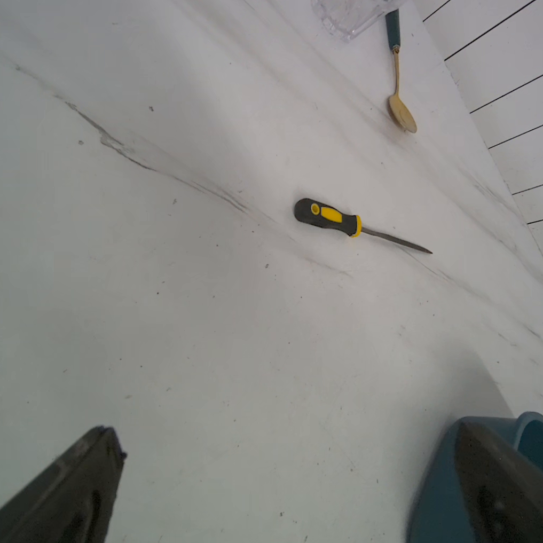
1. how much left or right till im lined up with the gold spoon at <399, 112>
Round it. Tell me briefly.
About 13 centimeters to the right, I think.
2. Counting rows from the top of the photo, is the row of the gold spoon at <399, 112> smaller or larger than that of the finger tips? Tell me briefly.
The row number is smaller for the gold spoon at <399, 112>.
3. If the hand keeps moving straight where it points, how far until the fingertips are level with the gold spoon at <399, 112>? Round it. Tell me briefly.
32 centimeters along the approach axis.
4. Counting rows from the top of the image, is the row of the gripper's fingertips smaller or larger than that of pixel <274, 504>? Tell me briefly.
The row number is smaller for the gripper's fingertips.
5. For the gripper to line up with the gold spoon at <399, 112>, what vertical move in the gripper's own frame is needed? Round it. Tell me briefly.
I'd say 3 centimeters up.
